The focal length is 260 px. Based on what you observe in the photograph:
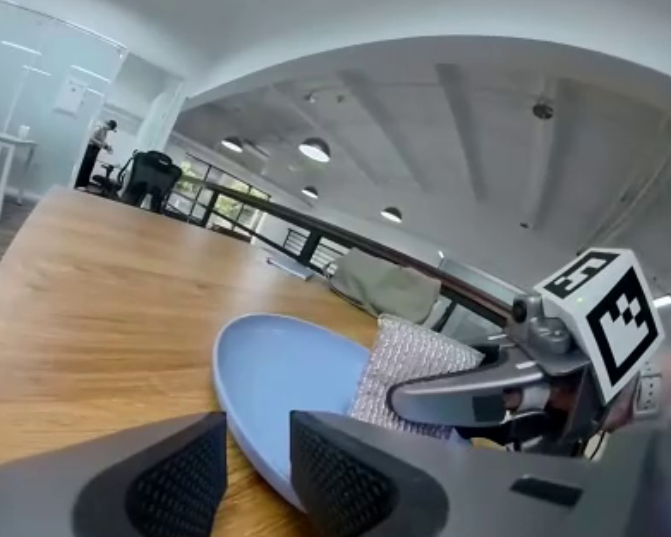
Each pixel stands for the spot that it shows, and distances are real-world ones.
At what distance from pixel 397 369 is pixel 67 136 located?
4.074m

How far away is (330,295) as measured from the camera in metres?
0.756

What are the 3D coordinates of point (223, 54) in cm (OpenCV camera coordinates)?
(-128.7, -289.0, 268.0)

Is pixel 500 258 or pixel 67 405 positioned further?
pixel 500 258

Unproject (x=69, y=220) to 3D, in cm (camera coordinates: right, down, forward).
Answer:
(-42.6, -9.1, 28.2)

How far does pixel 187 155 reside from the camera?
16.304 feet

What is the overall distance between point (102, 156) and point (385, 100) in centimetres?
495.4

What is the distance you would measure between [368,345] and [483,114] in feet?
13.008

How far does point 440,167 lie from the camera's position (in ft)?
15.607

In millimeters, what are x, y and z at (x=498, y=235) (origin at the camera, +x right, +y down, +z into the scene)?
(3350, -681, 5154)

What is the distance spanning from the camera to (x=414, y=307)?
0.762 meters

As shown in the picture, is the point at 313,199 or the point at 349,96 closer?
the point at 349,96

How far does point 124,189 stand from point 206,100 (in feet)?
6.175

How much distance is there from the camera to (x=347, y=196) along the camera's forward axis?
6.457m

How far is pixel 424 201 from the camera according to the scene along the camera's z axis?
5849mm

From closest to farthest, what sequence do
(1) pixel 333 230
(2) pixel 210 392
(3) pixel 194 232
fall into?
(2) pixel 210 392, (3) pixel 194 232, (1) pixel 333 230

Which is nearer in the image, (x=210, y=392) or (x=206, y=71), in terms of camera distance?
(x=210, y=392)

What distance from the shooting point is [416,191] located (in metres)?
5.930

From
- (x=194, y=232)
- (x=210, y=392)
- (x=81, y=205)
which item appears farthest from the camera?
(x=194, y=232)

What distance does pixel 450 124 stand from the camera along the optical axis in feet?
11.973

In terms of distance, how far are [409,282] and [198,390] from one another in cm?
72.1

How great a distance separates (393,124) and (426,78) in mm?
1239

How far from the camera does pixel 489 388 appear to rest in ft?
0.497
